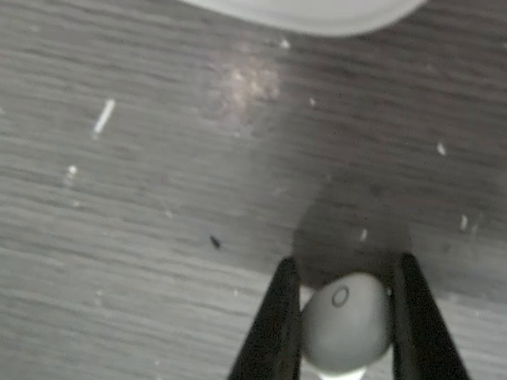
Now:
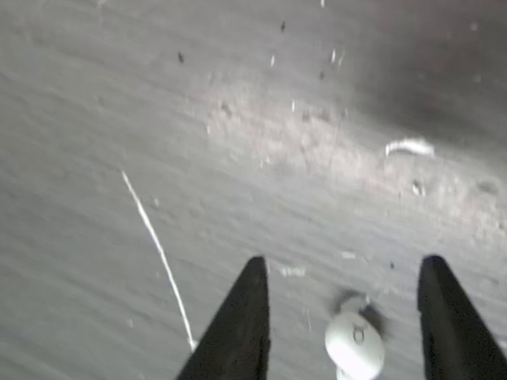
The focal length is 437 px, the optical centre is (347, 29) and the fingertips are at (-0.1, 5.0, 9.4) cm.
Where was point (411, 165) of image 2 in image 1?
out of view
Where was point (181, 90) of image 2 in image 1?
[224, 281]
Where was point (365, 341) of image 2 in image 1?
out of view
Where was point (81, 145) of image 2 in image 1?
[89, 353]
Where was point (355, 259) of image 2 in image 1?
out of view
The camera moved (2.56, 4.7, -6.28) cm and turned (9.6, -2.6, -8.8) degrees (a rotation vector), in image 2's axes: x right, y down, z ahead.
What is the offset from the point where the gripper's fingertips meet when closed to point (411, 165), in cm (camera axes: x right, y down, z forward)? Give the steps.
Same point in image 1: out of view, so can't triangulate
Estimated depth: about 14.5 cm
Right of the camera: about 2.2 cm
Down from the camera: about 4.2 cm
Offset = (right, down, depth) - fingertips = (2.2, 4.2, 14.5) - (-0.1, 5.0, 9.4) = (2.3, -0.8, 5.1) cm
Would closing now pinch that exact spot? no
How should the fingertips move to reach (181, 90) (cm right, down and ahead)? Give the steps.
Same point in image 1: (224, 281)
Lens distortion: small
With the camera's turn undone = (224, 281) rotated by (-9.6, 2.6, 8.8) degrees = (185, 361)
Parallax in y = 361 - 90 = 271 px
Pixels from centre = 361 - 29 = 332 px
Depth = (focal length * move down - pixels from centre * move ahead) / parallax = (437 * 4.7 - 332 * (-6.28)) / 271 = (2053.9 - (-2084.96)) / 271 = 4138.86 / 271 = 15.3 cm
Right of the camera = (x - centre x) * depth / focal length = (181 - 347) * 15.3 / 437 = -5.8 cm
Down from the camera = (y - centre y) * depth / focal length = (90 - 29) * 15.3 / 437 = 2.1 cm
Offset = (right, down, depth) - fingertips = (-5.8, 2.1, 15.3) - (-0.1, 5.0, 9.4) = (-5.7, -2.9, 5.9) cm
Would closing now pinch that exact spot? no
